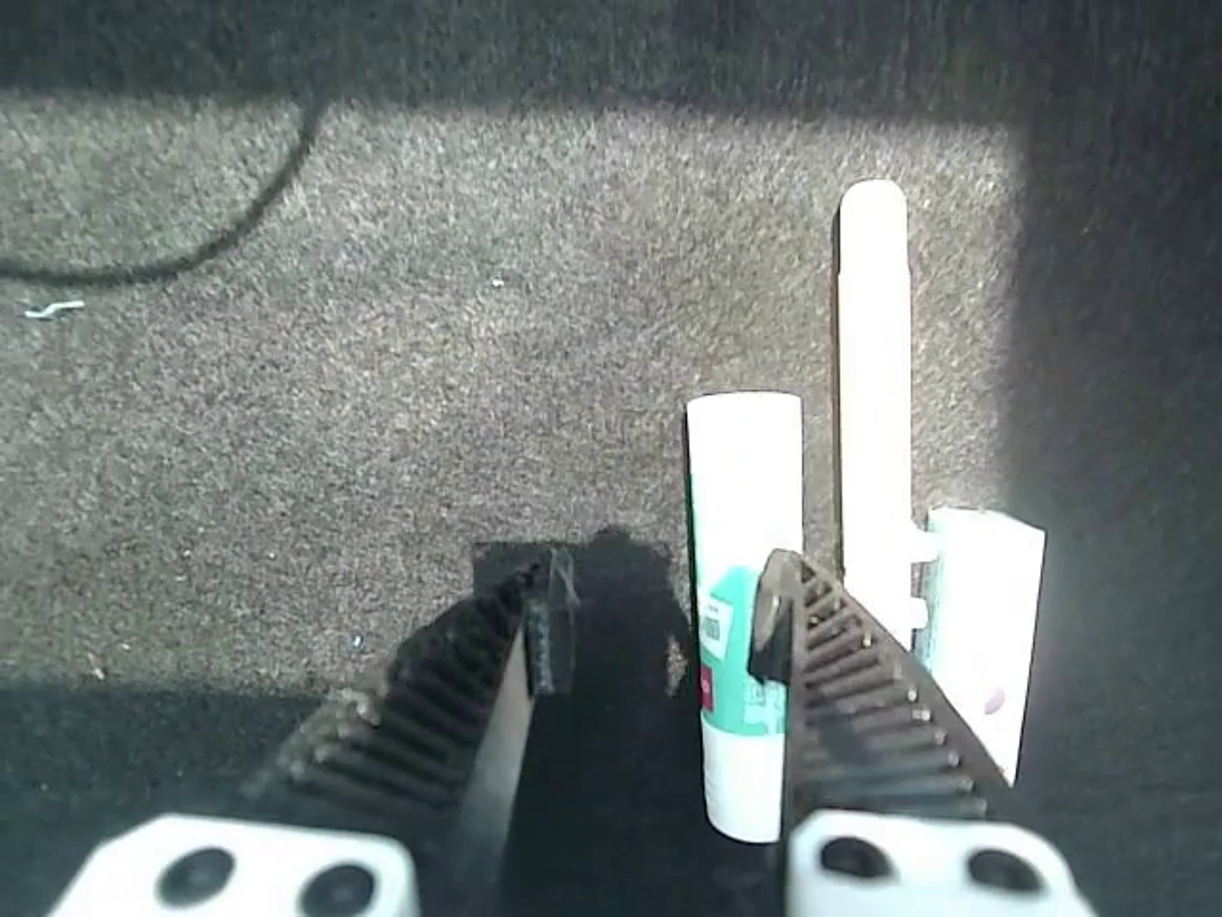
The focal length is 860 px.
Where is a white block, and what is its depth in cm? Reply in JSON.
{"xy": [993, 595], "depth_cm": 15.6}
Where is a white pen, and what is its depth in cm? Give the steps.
Location: (873, 344)
Edges: (838, 414), (912, 411)
Apparent size = √((912 − 838)² + (414 − 411)²) = 74 px
Actual size ≈ 1.3 cm
Distance = focal length × actual size ÷ apparent size = 860 × 1.3 ÷ 74 = 15.1 cm
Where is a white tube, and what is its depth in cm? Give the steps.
Location: (743, 497)
Edges: (743, 392), (749, 841)
Apparent size = √((749 − 743)² + (841 − 392)²) = 449 px
Actual size ≈ 8.2 cm
Distance = focal length × actual size ÷ apparent size = 860 × 8.2 ÷ 449 = 15.7 cm
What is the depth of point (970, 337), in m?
0.17
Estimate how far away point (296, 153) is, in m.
0.16
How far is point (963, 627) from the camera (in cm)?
15.8
